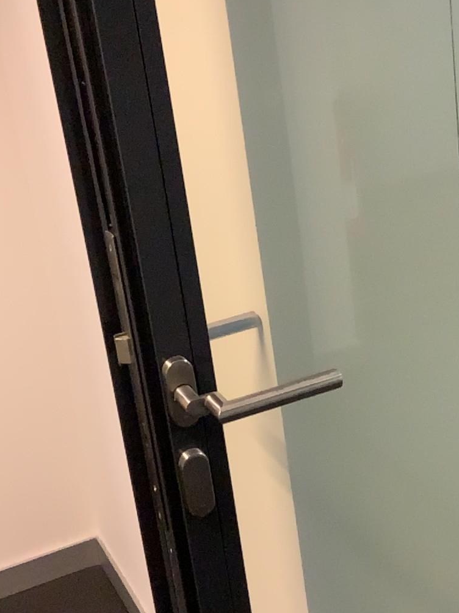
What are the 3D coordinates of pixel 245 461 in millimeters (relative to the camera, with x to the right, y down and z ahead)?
(20, 186, 1178)

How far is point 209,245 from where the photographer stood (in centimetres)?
119

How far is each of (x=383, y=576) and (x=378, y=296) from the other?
0.37m

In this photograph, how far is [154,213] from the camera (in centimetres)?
91

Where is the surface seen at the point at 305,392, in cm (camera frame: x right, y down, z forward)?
(7, 8, 91)

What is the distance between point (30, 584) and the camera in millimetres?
2613

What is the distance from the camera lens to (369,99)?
3.62ft

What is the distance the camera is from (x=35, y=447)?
256cm

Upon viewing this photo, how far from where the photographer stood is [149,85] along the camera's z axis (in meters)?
0.88

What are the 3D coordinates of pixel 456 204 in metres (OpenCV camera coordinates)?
(0.28, -0.13, 1.18)

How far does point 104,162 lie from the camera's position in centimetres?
90

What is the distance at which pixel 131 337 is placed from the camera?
0.95m

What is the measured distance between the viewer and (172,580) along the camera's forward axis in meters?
1.05
